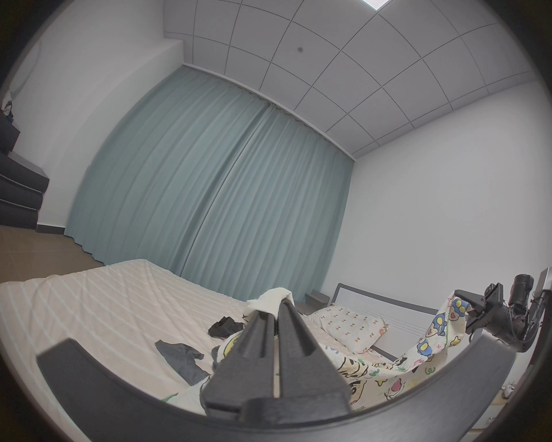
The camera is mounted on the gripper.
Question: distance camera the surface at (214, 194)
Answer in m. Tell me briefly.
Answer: Close to 1.50 meters.

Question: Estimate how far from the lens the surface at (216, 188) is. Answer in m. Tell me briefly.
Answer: Depth: 1.51 meters.

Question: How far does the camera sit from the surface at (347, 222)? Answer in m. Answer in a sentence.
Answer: The depth is 1.97 meters.

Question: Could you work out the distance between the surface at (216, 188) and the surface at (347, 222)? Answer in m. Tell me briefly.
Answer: Estimated: 1.75 meters.

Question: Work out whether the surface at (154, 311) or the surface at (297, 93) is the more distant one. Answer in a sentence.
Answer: It would be the surface at (297, 93).

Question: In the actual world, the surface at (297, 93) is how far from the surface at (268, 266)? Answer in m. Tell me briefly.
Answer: Around 2.30 meters.

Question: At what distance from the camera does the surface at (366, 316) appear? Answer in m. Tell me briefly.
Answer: 1.03 meters from the camera.

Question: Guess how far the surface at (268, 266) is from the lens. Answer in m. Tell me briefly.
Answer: 1.65 meters or so.

